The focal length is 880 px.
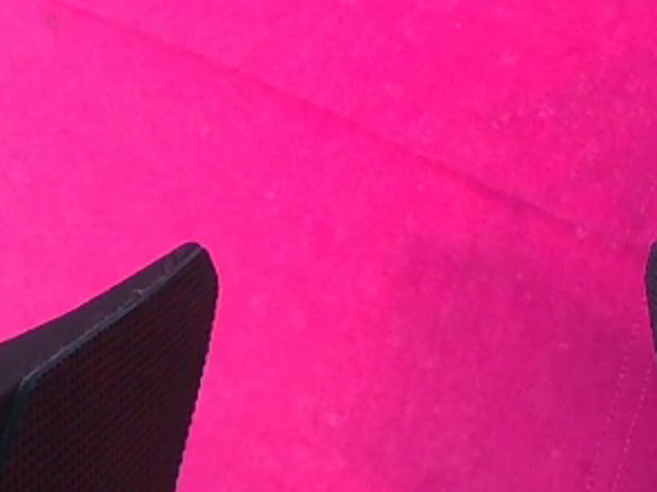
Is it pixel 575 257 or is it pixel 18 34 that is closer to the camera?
pixel 575 257

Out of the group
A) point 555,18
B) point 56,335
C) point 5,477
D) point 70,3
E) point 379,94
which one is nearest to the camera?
point 5,477

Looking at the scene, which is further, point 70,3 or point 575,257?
point 70,3

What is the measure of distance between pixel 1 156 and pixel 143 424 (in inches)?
9.54

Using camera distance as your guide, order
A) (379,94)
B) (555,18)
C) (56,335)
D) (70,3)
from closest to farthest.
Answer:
(56,335) → (555,18) → (379,94) → (70,3)

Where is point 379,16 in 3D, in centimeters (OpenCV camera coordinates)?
(1.4, -6.4, 24.2)

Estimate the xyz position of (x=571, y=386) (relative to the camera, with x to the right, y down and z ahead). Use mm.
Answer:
(61, 35, 217)

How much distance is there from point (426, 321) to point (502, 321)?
0.02m

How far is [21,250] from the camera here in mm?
335

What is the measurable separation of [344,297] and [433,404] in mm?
39

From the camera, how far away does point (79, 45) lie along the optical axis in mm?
314

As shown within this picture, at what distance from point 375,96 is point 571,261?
7.2 centimetres

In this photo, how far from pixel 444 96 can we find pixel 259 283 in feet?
0.27

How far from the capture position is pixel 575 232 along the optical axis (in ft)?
0.70

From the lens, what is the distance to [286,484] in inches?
10.63

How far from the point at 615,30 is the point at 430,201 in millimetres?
67

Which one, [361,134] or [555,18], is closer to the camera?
[555,18]

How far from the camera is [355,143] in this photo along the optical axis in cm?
25.0

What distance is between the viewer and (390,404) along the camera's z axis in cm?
24.7

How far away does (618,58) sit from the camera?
7.96 inches

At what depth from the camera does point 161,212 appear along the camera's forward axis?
294mm

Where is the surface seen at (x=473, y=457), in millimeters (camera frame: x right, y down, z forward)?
(38, 55, 234)

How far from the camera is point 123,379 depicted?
11.7 centimetres
